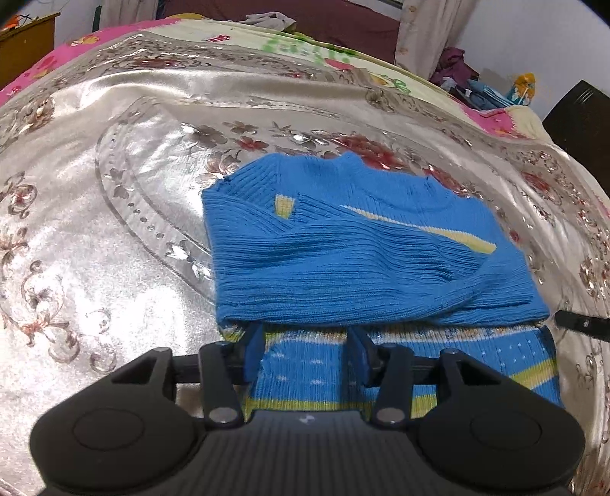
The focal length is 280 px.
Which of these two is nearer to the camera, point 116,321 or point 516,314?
point 116,321

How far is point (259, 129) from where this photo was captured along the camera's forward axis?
0.999 feet

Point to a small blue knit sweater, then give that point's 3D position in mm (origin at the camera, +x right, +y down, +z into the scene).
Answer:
(362,260), at (38, -2, 193)

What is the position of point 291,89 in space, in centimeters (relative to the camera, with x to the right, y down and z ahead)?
(-2.5, -27.6, 38.9)

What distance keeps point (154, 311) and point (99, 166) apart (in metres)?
0.15

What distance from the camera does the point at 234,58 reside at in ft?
1.62

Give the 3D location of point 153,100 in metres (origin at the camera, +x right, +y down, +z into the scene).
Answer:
(-0.182, -0.194, 0.259)

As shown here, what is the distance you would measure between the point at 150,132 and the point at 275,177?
0.459 feet

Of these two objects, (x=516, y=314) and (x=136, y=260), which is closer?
(x=136, y=260)

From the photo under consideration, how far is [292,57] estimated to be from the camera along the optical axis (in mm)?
591

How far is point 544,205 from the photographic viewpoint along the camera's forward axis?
470mm

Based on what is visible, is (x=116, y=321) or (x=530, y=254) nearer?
(x=116, y=321)

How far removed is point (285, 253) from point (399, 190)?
0.18 metres

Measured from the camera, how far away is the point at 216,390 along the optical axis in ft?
0.23

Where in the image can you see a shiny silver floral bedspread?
[114,214]

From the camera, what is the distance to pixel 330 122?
378 mm

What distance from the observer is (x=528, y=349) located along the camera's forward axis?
214 mm

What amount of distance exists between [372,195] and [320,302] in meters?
0.15

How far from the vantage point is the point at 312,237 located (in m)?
0.19
